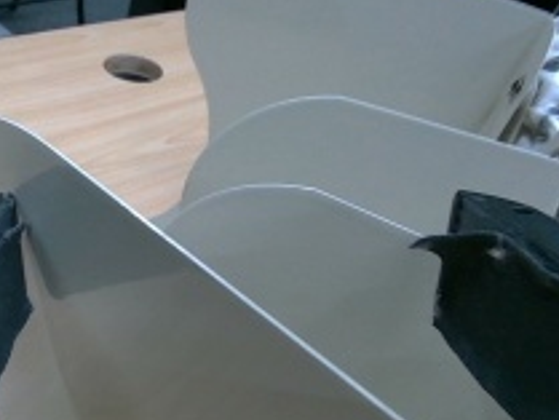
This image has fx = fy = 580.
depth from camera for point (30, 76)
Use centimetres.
Approximately 42.1 centimetres
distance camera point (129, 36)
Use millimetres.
Approximately 521 millimetres
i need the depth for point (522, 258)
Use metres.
Approximately 0.087 metres
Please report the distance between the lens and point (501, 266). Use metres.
Approximately 0.090 metres
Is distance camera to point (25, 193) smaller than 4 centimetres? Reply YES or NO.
NO
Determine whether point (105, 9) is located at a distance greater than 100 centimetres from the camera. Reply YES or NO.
YES
